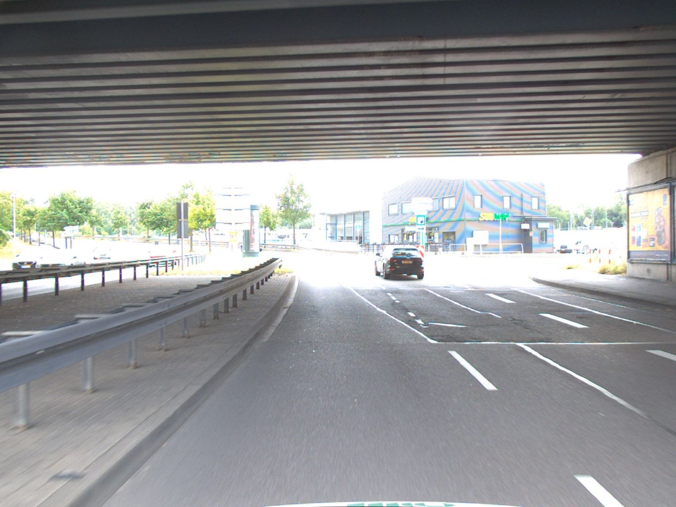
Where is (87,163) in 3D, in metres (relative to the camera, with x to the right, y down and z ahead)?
(-11.04, -3.78, 30.48)

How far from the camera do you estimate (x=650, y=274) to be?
2638 cm

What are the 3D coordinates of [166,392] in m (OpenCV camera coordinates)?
(-1.66, 1.28, 6.69)

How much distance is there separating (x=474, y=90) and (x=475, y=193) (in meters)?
53.3

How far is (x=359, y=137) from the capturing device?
24.0 metres

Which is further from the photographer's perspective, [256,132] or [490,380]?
[256,132]

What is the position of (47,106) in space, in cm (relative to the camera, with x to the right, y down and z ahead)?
(-767, -372, 1837)

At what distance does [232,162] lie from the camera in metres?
30.7

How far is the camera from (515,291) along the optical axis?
2300cm

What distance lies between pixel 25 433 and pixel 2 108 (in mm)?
16090

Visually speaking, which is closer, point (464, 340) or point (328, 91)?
point (464, 340)

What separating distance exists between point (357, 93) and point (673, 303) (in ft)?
31.6

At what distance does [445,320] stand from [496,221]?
5707 cm

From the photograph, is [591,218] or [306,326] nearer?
[306,326]

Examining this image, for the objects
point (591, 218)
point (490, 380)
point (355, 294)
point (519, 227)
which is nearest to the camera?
point (490, 380)

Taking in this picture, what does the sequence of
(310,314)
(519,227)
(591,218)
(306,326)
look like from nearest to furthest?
(306,326)
(310,314)
(591,218)
(519,227)

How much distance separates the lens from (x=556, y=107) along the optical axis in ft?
61.6

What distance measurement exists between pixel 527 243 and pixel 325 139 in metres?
50.9

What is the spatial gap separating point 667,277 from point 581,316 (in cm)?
1144

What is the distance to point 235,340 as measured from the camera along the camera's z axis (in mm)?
10424

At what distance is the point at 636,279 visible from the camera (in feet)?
83.9

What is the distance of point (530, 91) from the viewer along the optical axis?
1693 cm

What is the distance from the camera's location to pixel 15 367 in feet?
14.8
